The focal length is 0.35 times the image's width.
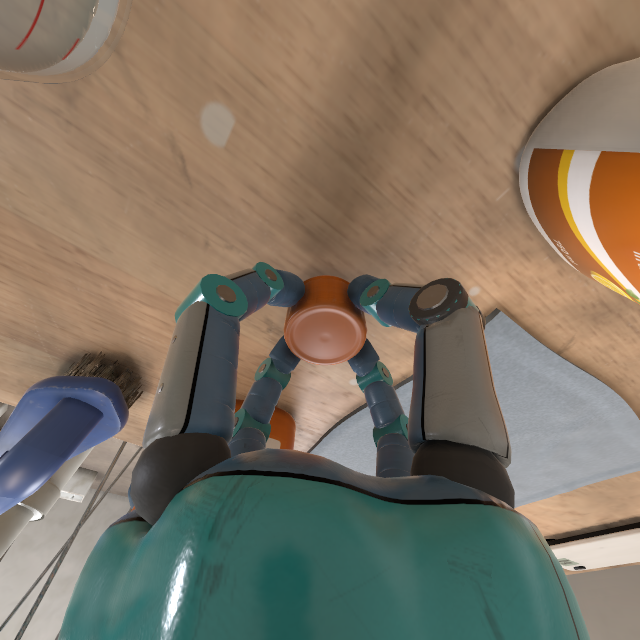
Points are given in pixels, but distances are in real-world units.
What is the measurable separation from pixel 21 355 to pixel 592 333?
1.358 ft

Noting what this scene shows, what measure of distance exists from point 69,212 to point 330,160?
0.14 m

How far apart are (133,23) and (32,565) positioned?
3.71 meters

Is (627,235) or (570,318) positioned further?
(570,318)

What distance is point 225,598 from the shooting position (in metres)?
0.02

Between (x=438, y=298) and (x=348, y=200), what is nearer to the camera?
(x=438, y=298)

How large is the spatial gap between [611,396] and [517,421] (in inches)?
2.63

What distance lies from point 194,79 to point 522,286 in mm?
193

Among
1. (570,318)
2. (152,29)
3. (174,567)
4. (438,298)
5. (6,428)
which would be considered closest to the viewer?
(174,567)

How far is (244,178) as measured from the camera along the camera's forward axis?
119mm

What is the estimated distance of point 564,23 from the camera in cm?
8.9

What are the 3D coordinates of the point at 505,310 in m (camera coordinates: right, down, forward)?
(0.118, -0.006, 0.159)

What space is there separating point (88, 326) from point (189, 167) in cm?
13.8

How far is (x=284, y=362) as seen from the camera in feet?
0.41

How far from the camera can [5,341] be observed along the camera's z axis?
185 mm

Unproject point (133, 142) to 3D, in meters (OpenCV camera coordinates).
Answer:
(-0.083, -0.079, 0.112)

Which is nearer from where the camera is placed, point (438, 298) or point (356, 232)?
point (438, 298)

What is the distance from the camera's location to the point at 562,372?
183mm

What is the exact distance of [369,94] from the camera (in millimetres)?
101

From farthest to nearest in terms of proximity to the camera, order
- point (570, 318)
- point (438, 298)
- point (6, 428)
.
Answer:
point (6, 428) → point (570, 318) → point (438, 298)

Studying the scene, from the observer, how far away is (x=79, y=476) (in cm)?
222.2

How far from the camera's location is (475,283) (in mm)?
149

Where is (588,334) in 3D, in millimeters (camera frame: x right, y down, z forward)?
(181, 10, 169)
